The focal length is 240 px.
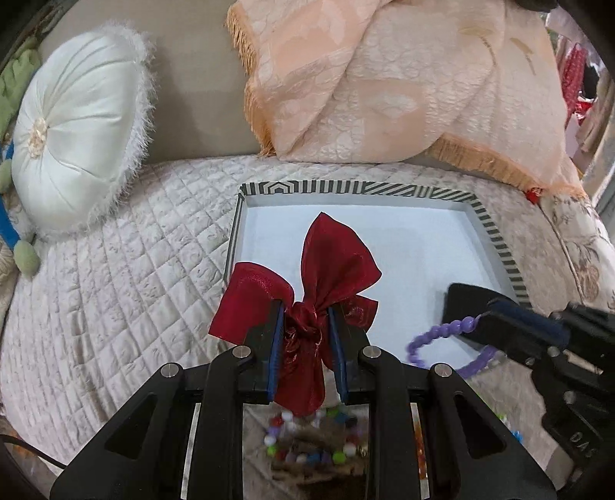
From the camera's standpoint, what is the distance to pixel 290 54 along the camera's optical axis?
227 millimetres

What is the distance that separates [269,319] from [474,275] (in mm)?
266

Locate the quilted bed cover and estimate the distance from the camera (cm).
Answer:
(115, 292), 21.3 cm

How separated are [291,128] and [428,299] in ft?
0.97

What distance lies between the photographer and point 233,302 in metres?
0.12

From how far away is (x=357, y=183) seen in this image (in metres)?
0.27

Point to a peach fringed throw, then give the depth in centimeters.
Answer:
[404,89], 26.3 centimeters

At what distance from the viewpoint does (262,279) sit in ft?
0.41

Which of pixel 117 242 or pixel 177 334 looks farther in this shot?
pixel 117 242

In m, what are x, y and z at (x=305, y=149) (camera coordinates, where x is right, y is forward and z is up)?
(0.001, 0.347, 0.161)

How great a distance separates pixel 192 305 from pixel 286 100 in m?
0.29

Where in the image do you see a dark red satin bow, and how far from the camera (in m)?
(334,262), 0.120 m

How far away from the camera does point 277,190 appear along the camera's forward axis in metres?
0.27

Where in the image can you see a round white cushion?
[73, 139]

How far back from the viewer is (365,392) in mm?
64

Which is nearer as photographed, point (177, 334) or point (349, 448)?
point (349, 448)

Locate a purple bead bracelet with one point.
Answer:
(432,335)

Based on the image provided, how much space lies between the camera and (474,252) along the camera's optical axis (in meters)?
0.26

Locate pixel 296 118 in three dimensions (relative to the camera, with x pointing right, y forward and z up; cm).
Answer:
(-1.1, 30.7, 19.5)

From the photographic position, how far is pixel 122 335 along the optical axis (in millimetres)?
186

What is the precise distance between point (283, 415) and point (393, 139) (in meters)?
0.38

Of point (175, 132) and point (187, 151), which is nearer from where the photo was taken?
point (175, 132)
